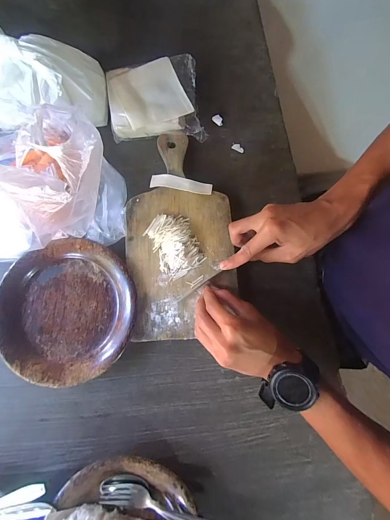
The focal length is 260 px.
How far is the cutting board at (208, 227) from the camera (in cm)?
38.2
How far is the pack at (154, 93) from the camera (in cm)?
41.1
